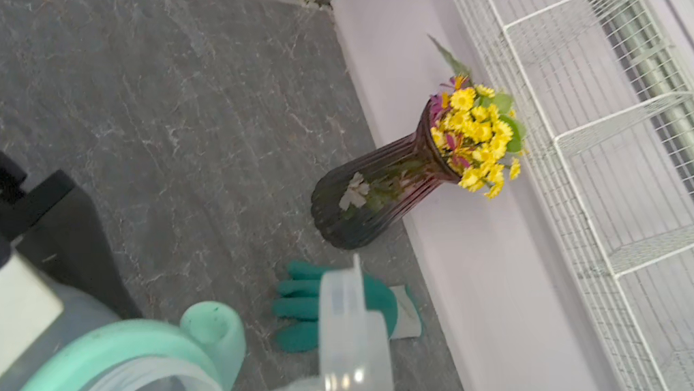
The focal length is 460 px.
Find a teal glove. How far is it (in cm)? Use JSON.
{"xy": [300, 288], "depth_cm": 51.5}
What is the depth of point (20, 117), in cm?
41.9
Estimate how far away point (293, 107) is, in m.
0.647
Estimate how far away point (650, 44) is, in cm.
47.6
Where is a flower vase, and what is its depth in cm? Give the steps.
Position in the image: (373, 189)
Endpoints: (365, 155), (405, 213)
Apparent size = √((405 − 365)² + (213 − 155)²) = 70 px
Real size ≈ 7.8 cm
Distance = focal length × real size ÷ apparent size = 460 × 7.8 ÷ 70 = 51.3 cm
